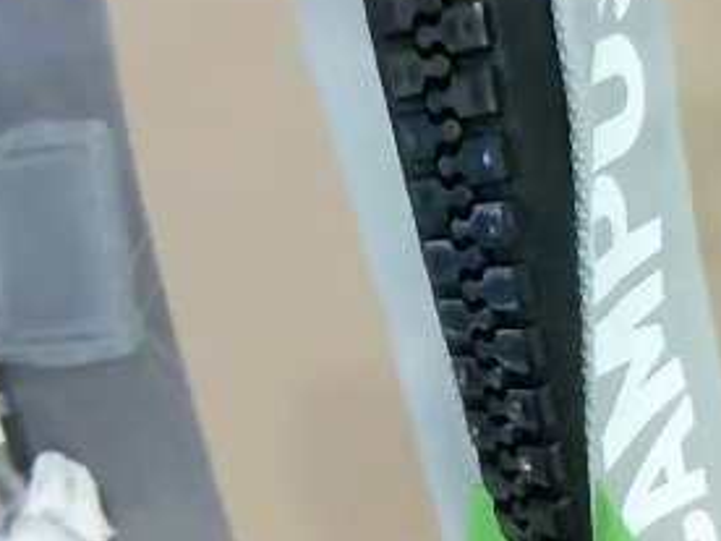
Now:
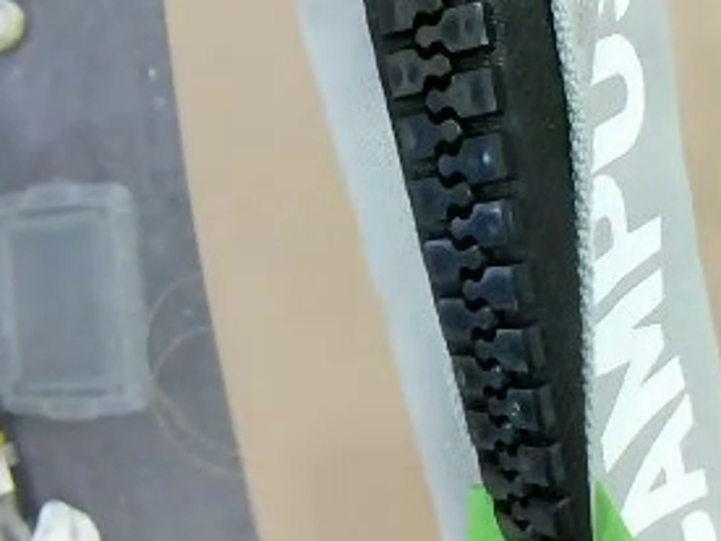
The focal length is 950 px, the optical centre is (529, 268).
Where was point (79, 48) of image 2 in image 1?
out of view
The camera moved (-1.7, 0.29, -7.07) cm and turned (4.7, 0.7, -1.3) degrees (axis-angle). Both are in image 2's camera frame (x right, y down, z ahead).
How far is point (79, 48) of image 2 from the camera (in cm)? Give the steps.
In image 1: out of view, so can't triangulate
Depth ≈ 145.5 cm
